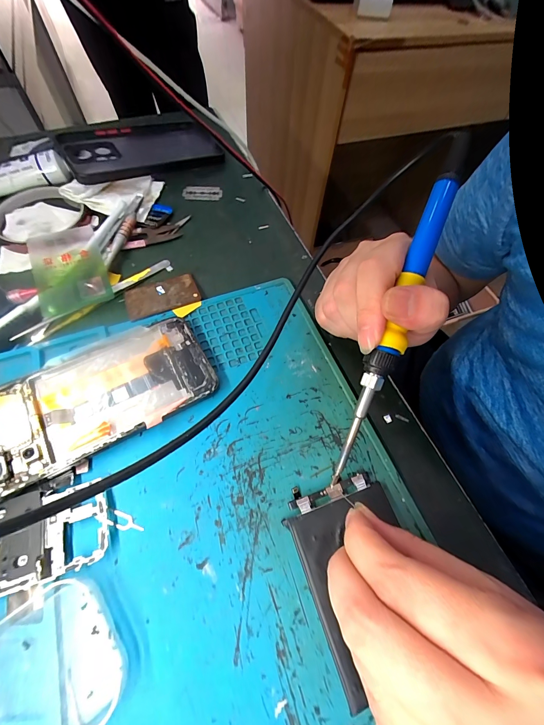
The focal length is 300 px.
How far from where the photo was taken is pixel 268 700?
146 mm

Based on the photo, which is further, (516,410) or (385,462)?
(516,410)

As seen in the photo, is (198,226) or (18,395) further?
(198,226)

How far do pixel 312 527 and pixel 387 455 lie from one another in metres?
0.069

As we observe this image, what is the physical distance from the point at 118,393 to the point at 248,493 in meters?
0.113

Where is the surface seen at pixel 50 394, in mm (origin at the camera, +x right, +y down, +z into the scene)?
(-152, 22, 203)

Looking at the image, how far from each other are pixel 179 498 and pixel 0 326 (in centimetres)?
19.1

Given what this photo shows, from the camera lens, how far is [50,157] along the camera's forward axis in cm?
30.0

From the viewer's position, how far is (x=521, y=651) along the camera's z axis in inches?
3.55

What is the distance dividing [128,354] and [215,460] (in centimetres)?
10.3

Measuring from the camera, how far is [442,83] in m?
0.624

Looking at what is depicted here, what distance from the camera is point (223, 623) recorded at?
159mm

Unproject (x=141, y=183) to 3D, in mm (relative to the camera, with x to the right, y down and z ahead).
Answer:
(-140, -192, 318)

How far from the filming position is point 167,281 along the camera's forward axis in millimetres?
265

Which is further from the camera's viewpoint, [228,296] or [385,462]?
[228,296]

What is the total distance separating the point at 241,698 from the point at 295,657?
1.22 inches

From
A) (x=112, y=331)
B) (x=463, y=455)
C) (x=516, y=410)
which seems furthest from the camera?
(x=463, y=455)

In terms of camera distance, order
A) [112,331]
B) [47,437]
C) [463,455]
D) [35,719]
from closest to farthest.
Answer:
[35,719] → [47,437] → [112,331] → [463,455]

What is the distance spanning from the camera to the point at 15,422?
0.190 meters

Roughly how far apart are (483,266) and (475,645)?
332mm

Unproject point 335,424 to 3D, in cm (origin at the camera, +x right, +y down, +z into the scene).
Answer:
(4.6, 4.4, 21.2)

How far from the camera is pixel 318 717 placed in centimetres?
14.4

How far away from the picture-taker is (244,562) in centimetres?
17.2
